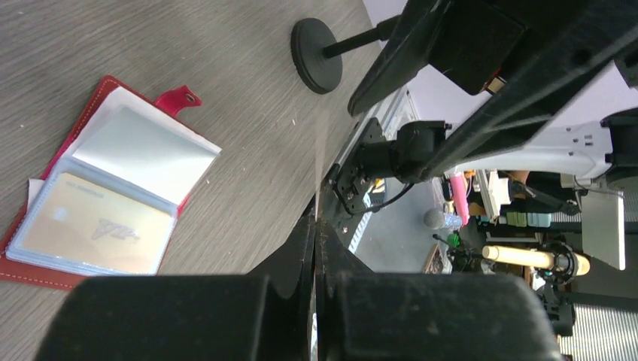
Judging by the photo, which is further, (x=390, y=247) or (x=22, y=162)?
(x=390, y=247)

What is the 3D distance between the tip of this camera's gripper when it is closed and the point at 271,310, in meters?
0.11

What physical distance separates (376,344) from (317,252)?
6.9 cm

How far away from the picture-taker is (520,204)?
1.48m

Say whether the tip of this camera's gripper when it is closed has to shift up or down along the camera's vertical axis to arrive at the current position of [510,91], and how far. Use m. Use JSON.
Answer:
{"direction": "up", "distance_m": 0.059}

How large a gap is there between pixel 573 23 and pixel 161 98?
290 millimetres

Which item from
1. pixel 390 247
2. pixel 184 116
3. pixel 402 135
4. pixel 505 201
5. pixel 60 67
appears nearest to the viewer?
pixel 60 67

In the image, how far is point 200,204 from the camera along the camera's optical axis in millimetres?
319

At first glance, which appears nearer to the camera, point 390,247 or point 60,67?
point 60,67

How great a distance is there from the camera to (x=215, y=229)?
33.1 cm

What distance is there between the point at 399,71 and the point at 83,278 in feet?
0.84

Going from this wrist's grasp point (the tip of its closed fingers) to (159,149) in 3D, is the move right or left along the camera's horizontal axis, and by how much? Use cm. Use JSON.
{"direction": "left", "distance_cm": 12.4}

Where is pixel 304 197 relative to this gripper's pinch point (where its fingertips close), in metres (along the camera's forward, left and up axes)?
(0.299, 0.017, -0.004)

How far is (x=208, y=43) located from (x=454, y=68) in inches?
9.97

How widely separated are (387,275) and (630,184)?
521mm

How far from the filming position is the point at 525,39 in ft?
0.56

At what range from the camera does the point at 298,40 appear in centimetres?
44.3

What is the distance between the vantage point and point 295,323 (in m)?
0.05

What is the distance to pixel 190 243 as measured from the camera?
308 mm

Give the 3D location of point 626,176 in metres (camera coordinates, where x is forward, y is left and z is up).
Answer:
(0.385, -0.368, 0.006)

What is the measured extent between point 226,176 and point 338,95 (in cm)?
27.0

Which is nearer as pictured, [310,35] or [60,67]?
[60,67]

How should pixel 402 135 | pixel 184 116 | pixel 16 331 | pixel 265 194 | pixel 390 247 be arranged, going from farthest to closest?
pixel 390 247, pixel 402 135, pixel 265 194, pixel 184 116, pixel 16 331

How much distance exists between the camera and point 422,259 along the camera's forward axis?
0.77 metres

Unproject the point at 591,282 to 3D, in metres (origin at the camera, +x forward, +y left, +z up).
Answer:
(1.905, -1.617, -0.599)

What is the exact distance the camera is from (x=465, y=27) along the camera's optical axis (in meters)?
0.19

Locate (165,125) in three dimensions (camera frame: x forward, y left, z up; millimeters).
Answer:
(249, 119, 43)
